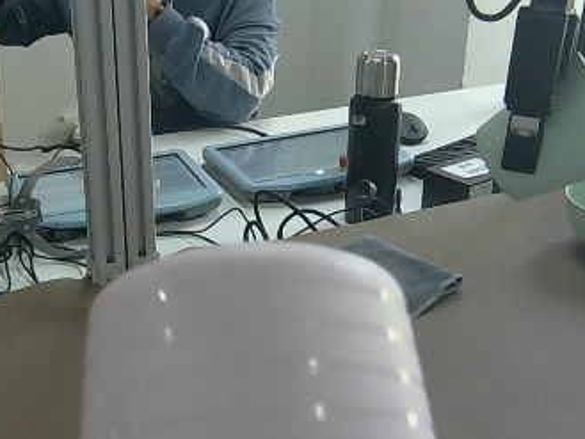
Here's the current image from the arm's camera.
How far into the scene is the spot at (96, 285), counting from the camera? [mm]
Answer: 790 millimeters.
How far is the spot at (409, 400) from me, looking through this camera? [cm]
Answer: 13.1 centimeters.
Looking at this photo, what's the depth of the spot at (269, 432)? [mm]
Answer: 117 millimeters.
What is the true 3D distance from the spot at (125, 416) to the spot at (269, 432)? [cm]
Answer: 2.3 centimeters.
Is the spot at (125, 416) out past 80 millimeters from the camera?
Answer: Yes.
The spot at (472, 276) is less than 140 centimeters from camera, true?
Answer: Yes.
